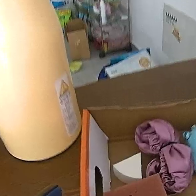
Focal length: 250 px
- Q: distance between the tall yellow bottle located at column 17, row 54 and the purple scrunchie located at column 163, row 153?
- Roughly 216 mm.
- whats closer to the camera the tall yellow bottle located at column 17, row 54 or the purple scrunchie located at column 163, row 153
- The tall yellow bottle.
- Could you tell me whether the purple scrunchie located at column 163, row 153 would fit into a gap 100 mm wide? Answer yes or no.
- Yes.
